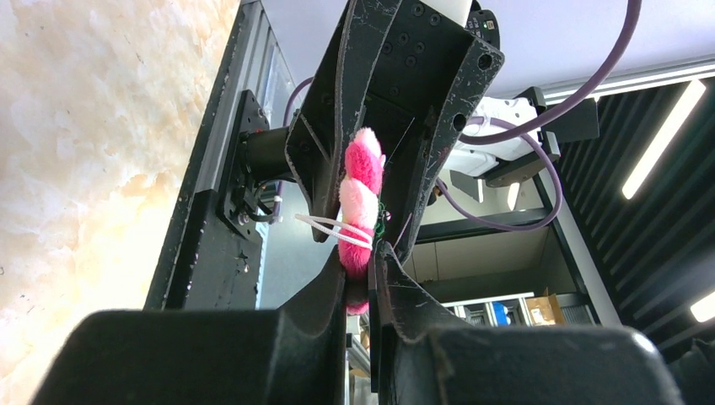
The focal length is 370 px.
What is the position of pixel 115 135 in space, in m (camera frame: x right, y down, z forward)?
(-0.173, -0.047, 0.252)

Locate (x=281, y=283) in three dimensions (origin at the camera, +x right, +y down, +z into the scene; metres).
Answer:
(-0.115, 0.113, 0.507)

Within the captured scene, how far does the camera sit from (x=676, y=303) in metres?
2.987

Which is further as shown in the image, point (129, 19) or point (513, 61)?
point (513, 61)

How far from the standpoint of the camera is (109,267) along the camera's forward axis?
229 mm

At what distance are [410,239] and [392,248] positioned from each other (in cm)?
1.0

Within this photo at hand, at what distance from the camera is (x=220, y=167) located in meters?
0.385

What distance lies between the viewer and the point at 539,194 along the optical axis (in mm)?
4439

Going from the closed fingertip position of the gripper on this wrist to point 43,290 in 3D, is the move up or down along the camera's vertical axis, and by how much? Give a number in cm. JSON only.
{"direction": "down", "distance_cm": 2.7}

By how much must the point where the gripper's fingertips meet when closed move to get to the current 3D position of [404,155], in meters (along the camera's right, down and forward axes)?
(0.022, -0.045, 0.048)

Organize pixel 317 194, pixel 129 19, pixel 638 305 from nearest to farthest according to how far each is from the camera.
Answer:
pixel 317 194 < pixel 129 19 < pixel 638 305

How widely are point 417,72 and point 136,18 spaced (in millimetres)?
246

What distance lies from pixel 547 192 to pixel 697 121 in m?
1.929

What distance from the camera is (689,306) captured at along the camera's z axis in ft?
9.271

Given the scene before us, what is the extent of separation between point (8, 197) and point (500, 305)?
387.5 cm

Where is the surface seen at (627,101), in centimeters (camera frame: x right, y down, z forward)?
(221.8, -84.6, 302.2)

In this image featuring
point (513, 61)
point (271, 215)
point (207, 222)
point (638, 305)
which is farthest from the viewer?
point (638, 305)

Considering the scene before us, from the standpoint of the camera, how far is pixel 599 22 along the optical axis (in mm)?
648

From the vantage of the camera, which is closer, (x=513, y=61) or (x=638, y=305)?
(x=513, y=61)

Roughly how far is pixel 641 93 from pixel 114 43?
3583mm

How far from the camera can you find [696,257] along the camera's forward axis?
2712mm

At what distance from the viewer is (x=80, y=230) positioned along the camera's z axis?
0.701 ft

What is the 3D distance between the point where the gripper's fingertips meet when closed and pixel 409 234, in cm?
3.1

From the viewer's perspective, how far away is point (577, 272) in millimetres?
3863

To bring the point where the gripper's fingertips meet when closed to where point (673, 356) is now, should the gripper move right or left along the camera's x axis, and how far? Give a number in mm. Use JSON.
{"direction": "right", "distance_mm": 28}

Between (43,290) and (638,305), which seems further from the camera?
(638,305)

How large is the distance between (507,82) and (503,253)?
375.7cm
